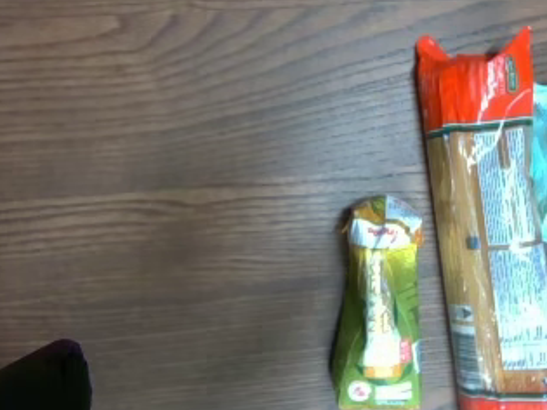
[request] How far away does the spot at pixel <85, 14> sit from the point where this was shot, in cm? No need to be exact.
[reply] 41 centimetres
[request] From the camera, how far is the spot at pixel <68, 207>, in cm? No need to be exact.
[reply] 41 centimetres
[request] Give the 3D distance separating the spot at pixel <322, 106> and the spot at pixel <466, 306>. Measure in cm. No need to be exact.
[reply] 17 centimetres
[request] distance the spot at pixel <68, 207> and the spot at pixel <85, 14>
Measure in cm. No need to be exact.
[reply] 13 centimetres
[request] Depth to the spot at pixel <294, 193>, please. Measure in cm. No need to be exact.
[reply] 41 centimetres
[request] Where along the depth axis is the spot at pixel <25, 287>, counting from the camera, in cm? No need to be exact.
[reply] 41 centimetres
